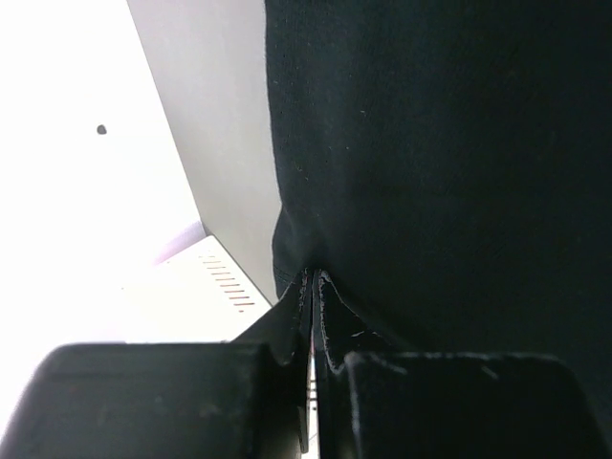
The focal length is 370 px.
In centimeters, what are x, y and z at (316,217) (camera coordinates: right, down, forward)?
(0.2, -0.4, 12.8)

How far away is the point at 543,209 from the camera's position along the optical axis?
0.235 feet

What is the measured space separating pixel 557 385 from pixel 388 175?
0.07 metres

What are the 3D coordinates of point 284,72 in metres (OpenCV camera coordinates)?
(-0.007, -0.042, 0.098)

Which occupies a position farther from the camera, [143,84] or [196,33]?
[143,84]

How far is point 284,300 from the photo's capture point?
0.11 m

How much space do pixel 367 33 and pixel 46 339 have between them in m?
0.32

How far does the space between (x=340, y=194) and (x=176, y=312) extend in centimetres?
18.8

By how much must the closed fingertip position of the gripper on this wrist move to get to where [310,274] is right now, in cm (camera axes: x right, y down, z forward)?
(-0.1, -0.3, -1.1)

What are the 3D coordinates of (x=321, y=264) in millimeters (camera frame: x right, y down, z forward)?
(4, 13, 142)

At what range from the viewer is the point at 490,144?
72 mm

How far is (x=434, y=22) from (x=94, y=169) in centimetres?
21.7

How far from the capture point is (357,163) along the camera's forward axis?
0.10 m

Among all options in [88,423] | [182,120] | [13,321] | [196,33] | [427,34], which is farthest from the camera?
[13,321]

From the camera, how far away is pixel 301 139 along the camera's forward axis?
11.2 centimetres

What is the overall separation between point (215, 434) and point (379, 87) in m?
0.07

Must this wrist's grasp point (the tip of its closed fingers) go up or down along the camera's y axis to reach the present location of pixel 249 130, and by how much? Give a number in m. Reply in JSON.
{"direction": "up", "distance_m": 0.054}

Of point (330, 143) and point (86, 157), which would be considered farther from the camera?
point (86, 157)

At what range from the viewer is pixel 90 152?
0.21 meters

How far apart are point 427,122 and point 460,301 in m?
0.05

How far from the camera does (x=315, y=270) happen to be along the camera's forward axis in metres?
0.15

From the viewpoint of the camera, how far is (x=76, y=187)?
0.727 ft

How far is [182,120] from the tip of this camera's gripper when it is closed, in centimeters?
11.2

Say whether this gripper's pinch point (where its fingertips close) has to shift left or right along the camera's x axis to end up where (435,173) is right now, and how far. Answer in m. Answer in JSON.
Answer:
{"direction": "right", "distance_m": 0.027}

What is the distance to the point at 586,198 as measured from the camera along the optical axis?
65 mm

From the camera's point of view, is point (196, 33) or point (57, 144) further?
point (57, 144)

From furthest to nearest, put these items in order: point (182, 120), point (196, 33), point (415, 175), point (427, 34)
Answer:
point (182, 120) > point (196, 33) > point (415, 175) > point (427, 34)
